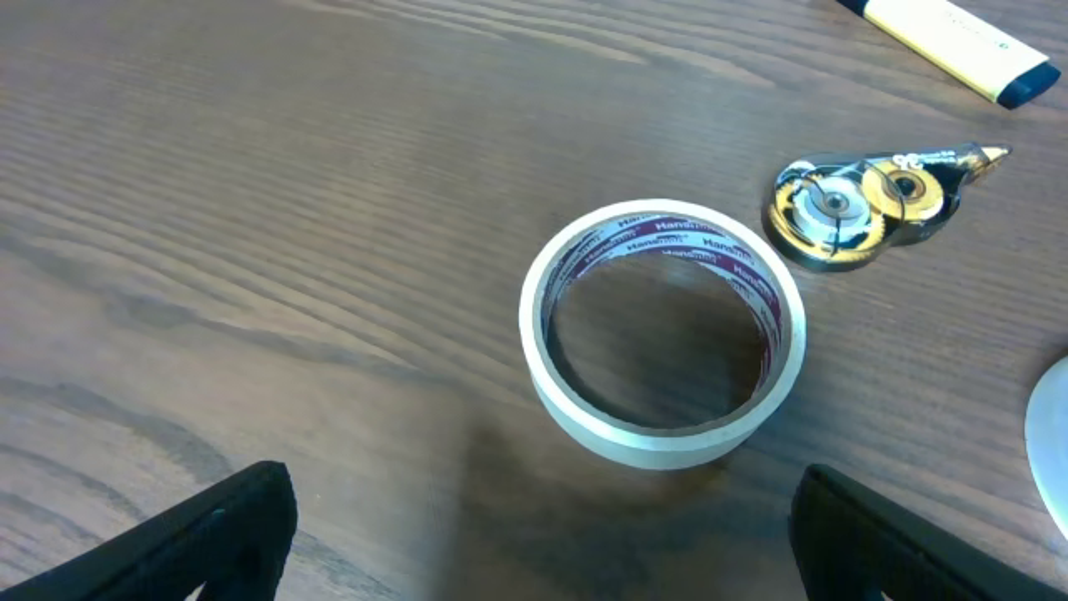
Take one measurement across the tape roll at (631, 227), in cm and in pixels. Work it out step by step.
Actual size ≈ 8.8 cm
Opposite edges: (564, 231), (753, 429)
Size in the image = √((753 - 564)² + (429 - 231)²) = 274 px
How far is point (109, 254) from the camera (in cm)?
23.7
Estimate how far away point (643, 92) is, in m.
0.26
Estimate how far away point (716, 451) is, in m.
0.16
